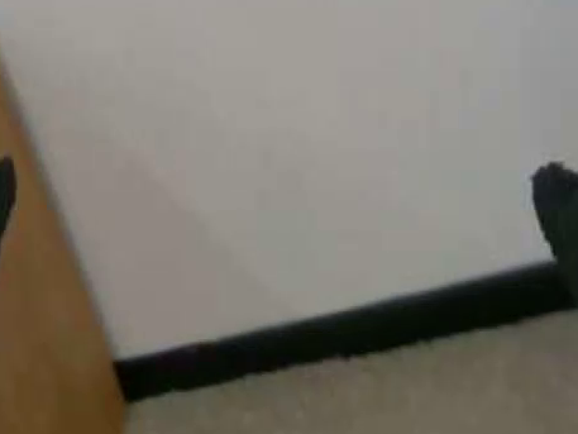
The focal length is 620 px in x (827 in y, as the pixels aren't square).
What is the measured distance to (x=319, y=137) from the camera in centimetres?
71.2

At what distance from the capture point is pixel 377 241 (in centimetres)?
75.2

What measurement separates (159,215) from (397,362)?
324mm

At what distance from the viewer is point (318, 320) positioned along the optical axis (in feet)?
2.625

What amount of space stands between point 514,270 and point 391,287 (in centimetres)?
13.7

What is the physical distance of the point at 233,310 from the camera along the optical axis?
0.824 m

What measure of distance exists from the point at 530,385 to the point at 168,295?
444 millimetres

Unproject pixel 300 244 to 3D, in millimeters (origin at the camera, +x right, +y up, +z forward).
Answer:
(10, -25, 769)

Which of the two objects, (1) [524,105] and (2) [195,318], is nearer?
(1) [524,105]

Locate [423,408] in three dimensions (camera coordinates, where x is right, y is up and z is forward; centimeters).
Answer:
(14.4, -15.7, 71.0)

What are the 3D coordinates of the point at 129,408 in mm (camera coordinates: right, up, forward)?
(-232, -206, 878)

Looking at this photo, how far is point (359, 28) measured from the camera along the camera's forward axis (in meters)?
0.658

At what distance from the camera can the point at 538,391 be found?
0.677 metres

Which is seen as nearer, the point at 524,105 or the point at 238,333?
the point at 524,105

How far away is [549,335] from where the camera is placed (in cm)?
72.7

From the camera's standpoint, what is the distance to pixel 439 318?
0.770m

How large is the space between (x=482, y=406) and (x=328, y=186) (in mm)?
241

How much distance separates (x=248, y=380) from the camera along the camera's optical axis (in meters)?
0.839

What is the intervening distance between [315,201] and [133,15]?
0.269 m

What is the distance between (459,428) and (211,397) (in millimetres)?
327
